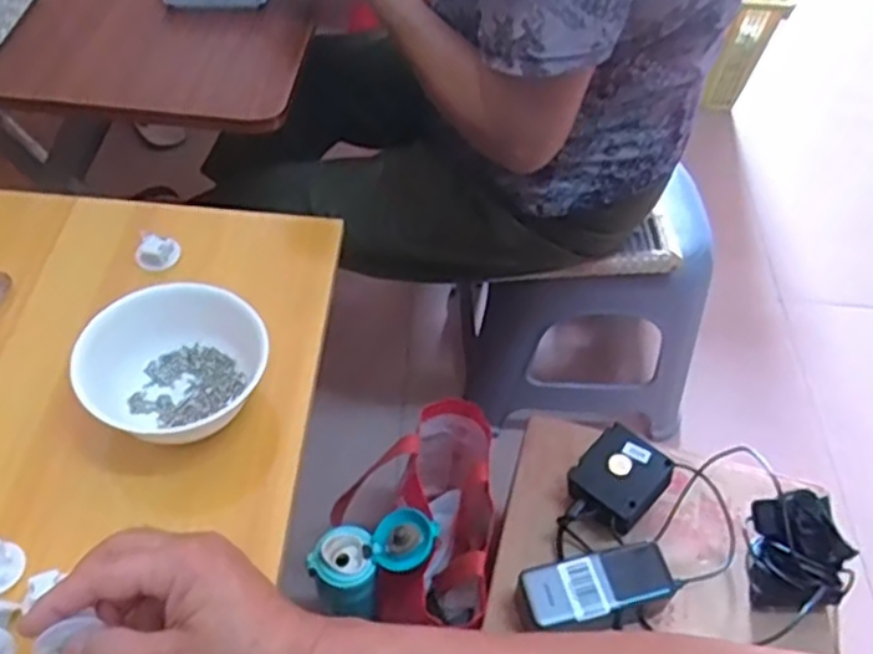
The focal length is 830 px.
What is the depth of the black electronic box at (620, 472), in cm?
80.3
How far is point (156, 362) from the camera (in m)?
0.515
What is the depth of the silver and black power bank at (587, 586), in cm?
72.7
